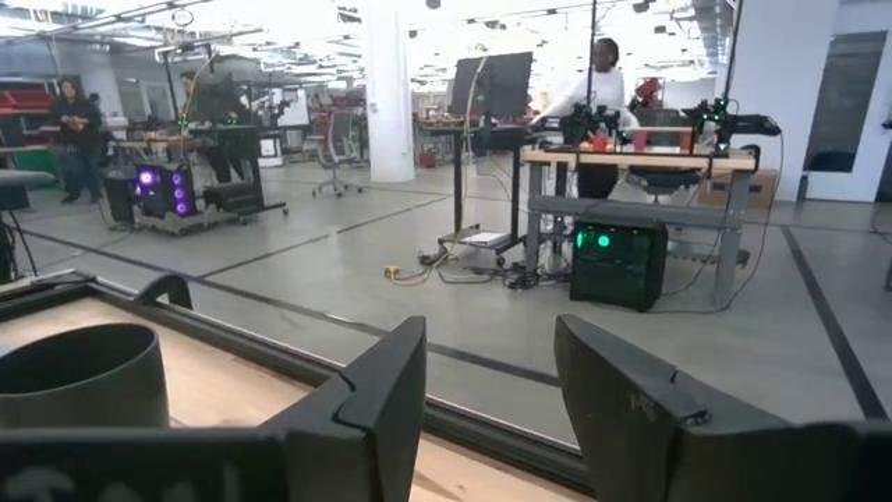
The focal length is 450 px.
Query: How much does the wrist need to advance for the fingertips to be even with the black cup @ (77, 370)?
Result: 13.3 cm.
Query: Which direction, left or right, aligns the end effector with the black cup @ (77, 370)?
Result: Left.
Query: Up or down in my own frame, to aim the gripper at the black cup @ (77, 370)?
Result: Down.
